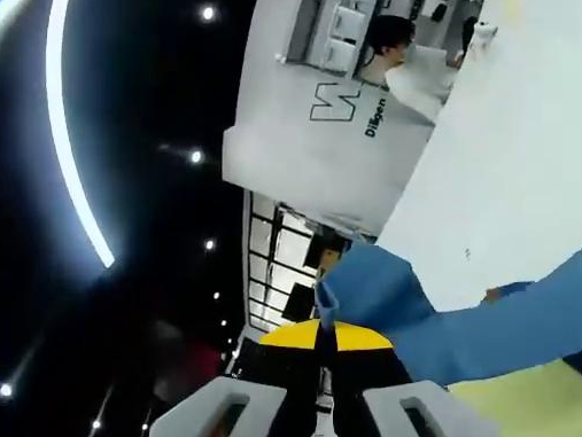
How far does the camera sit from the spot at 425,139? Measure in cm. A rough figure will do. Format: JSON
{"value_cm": 218}

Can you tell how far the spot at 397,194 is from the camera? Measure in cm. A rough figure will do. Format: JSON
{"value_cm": 262}

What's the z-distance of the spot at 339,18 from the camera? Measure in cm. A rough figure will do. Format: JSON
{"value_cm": 140}

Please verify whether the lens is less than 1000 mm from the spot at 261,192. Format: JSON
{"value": false}

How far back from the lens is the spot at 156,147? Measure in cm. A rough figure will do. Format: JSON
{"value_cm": 226}

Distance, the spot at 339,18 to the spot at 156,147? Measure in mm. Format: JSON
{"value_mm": 2152}

